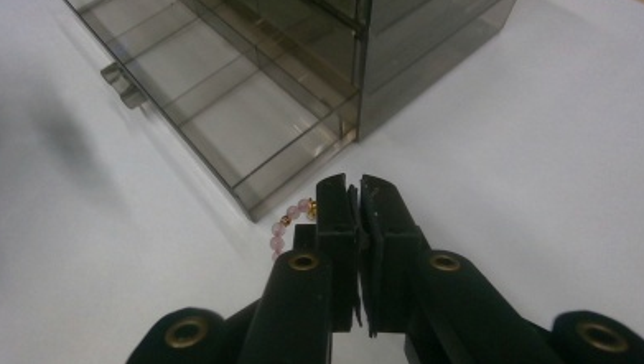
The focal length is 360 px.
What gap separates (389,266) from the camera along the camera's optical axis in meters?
0.066

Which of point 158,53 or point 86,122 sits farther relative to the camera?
point 158,53

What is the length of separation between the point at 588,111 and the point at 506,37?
0.227 ft

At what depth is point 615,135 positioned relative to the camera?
0.637 feet

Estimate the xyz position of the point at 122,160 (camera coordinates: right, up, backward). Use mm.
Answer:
(-112, 12, -199)

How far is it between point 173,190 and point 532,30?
0.244 metres

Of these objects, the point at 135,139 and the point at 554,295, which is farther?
the point at 135,139

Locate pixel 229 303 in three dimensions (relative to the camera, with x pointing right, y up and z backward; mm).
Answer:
(-41, -55, -159)

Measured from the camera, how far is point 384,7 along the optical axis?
0.130 m

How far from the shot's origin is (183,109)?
21.3cm

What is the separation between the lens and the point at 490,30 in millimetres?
219

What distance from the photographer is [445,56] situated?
200 millimetres

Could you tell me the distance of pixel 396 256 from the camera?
0.215 ft

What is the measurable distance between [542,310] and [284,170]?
0.130m

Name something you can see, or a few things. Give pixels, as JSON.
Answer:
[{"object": "bracelet", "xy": [294, 221]}]

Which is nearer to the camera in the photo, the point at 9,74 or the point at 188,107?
the point at 188,107

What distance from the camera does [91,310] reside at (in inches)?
6.29

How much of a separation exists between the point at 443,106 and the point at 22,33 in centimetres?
29.7
